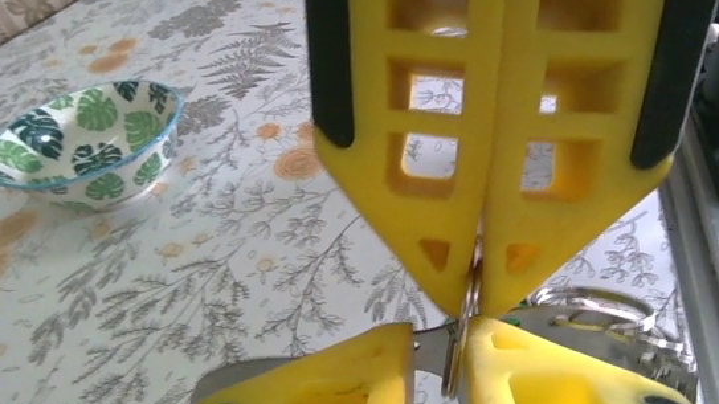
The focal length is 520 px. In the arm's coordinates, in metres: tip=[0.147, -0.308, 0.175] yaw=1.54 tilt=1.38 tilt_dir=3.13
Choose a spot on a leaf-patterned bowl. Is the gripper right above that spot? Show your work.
Leaf-patterned bowl: pixel (86, 151)
Where the gripper would land: (438, 344)
Offset right in the image ~ -0.278 m
Offset up in the image ~ 0.259 m
Image right, in the arm's axes = (cos(yaw), sin(yaw)) = (cos(1.54), sin(1.54)) = (0.031, 1.000)
Image up, in the arm's axes = (-sin(yaw), cos(yaw)) = (-1.000, 0.031)
Move = offset right * image right + offset up * image up = -0.278 * (0.031, 1.000) + 0.259 * (-1.000, 0.031) = (-0.268, -0.270) m
Goal = tip + move = (0.147, -0.308) + (-0.268, -0.270) = (-0.121, -0.578) m
Length of the move = sqrt((-0.268)**2 + (-0.270)**2) = 0.380 m
Lined up (within 0.02 m)? 0.380 >= 0.02, so no
